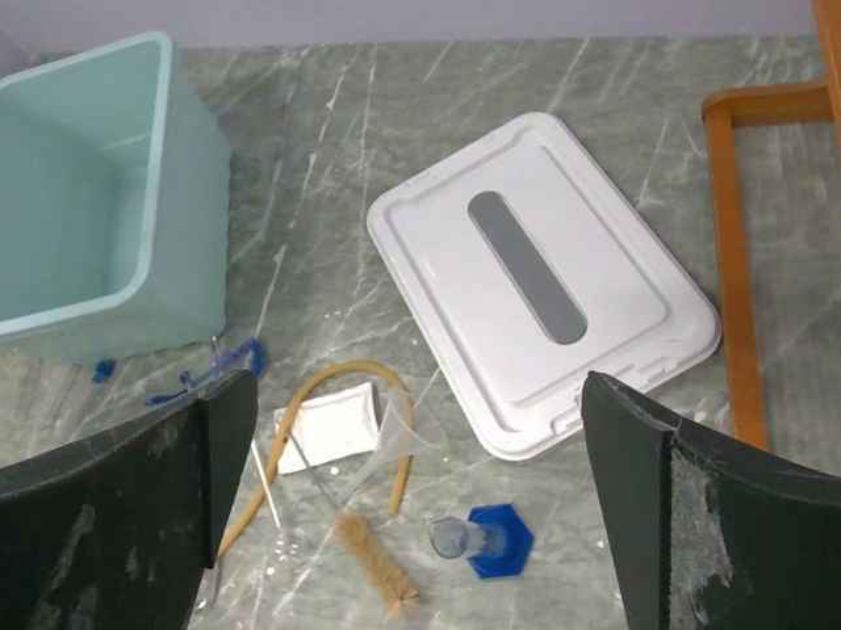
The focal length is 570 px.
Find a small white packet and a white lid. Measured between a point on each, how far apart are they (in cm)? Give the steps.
Small white packet: at (334, 429), depth ≈ 49.8 cm
White lid: at (551, 294), depth ≈ 48.5 cm
Offset across the image ≈ 22.1 cm
Depth offset = 49.8 − 48.5 = 1.3 cm
Straight-line distance = √(offset across the image² + depth offset²) = √(22.1² + 1.3²) = 22.1 cm
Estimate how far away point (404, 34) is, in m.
0.649
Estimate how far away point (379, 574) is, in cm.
43.1
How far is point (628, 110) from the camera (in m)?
0.552
